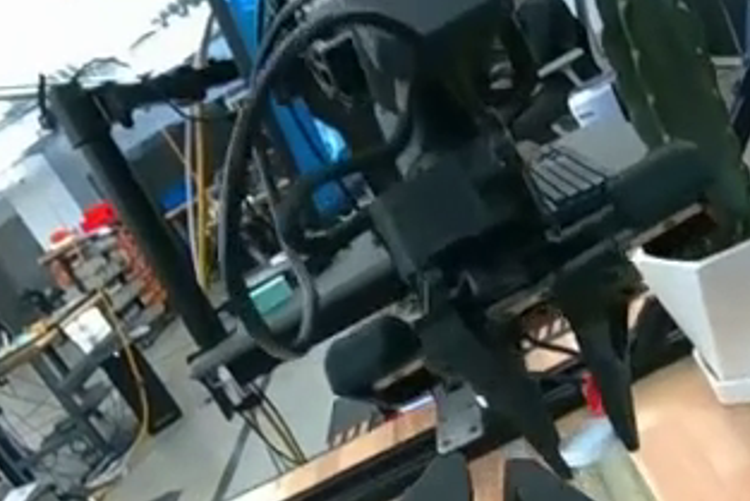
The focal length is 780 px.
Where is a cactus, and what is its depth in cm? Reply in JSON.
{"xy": [652, 25], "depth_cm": 50.9}
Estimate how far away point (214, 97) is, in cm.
116.8
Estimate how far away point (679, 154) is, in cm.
30.3
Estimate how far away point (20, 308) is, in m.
4.542
